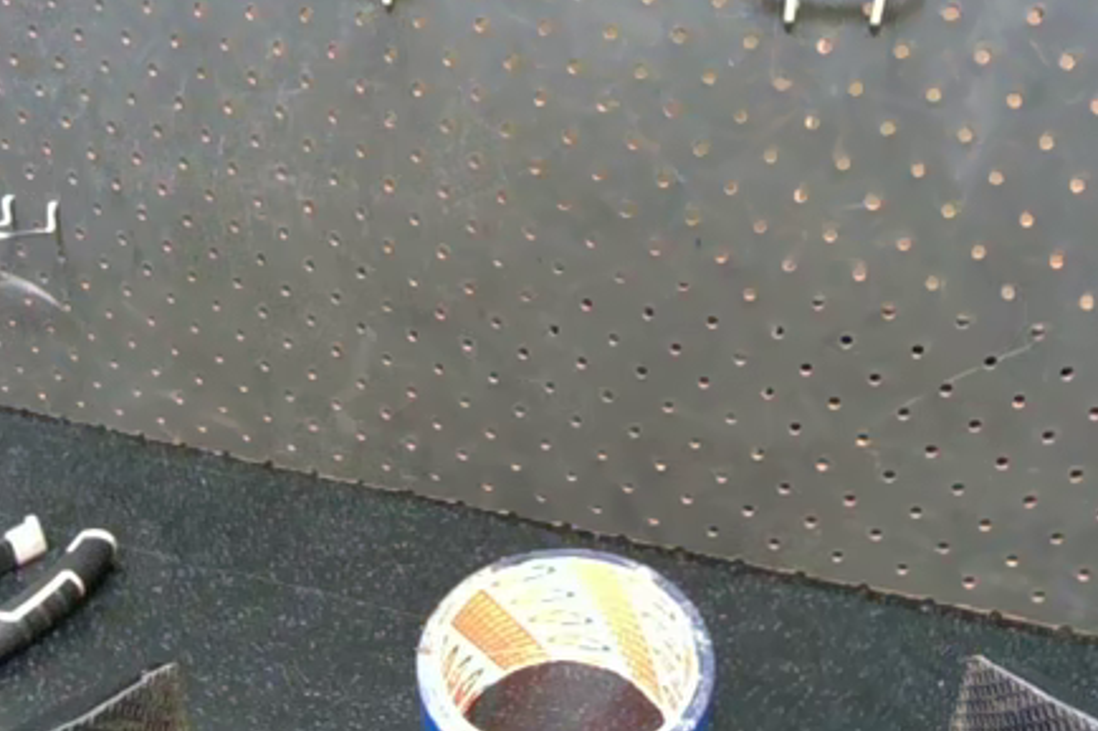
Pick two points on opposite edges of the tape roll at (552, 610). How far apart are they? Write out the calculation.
Physical size ≈ 7.8 cm
Opposite edges: (423, 708), (707, 708)
Size in pixels = 707 − 423 = 284 px
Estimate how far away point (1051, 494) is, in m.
0.317
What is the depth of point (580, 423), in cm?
36.3
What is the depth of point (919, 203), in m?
0.297
